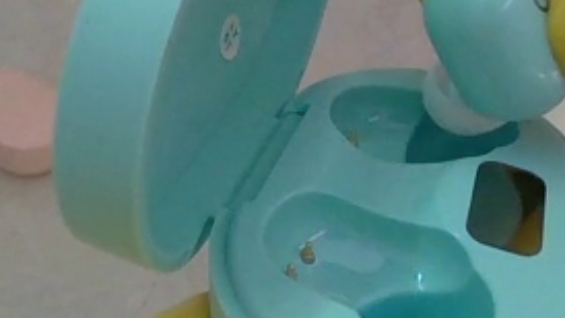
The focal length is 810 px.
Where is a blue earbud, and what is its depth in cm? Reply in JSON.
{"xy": [485, 3], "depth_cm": 8.9}
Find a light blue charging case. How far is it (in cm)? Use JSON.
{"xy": [403, 263], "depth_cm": 8.5}
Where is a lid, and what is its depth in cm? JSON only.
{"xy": [155, 36], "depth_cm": 6.2}
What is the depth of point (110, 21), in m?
0.064
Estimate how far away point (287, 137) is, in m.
0.098
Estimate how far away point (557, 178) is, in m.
0.097
